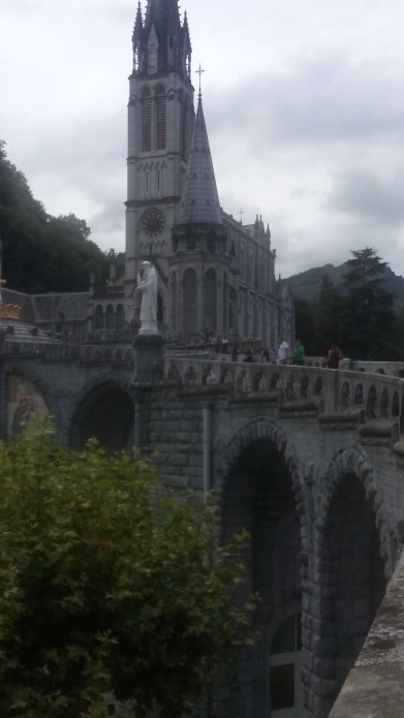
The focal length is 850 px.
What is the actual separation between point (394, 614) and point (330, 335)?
244 feet

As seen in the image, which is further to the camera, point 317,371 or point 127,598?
point 317,371

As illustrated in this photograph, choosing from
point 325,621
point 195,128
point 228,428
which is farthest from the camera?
point 195,128

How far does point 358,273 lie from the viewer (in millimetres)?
58050

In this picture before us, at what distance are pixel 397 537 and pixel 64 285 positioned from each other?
72058 millimetres

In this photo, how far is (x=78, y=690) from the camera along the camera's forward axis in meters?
9.46

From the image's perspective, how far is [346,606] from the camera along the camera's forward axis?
14.8m

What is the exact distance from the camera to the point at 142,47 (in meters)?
74.9

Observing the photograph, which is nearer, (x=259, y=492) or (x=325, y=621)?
(x=325, y=621)

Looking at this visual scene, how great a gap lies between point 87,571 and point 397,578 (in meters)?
7.81

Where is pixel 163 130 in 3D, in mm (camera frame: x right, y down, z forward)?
(-3227, -19246, 72563)

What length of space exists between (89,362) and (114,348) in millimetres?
893

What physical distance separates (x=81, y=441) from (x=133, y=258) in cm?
4438

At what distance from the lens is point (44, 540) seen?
10133mm

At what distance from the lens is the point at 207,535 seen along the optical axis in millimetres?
12399

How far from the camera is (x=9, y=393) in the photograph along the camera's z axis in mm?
29296

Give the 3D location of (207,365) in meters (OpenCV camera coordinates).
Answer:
(0.12, 0.14, 19.68)

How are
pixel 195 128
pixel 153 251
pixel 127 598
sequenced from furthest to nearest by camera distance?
1. pixel 153 251
2. pixel 195 128
3. pixel 127 598

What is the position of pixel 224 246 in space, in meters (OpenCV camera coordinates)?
(1.48, -7.32, 55.79)

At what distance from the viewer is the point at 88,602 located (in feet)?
34.3

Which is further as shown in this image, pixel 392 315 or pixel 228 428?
pixel 392 315

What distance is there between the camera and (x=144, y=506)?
39.8 ft

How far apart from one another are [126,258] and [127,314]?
680 cm
